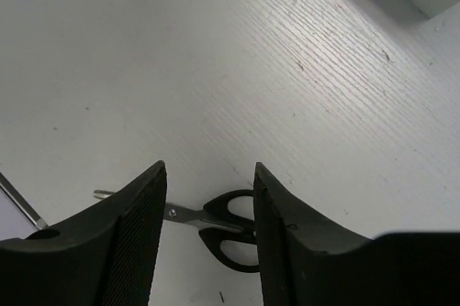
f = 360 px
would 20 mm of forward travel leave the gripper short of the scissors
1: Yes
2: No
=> 1
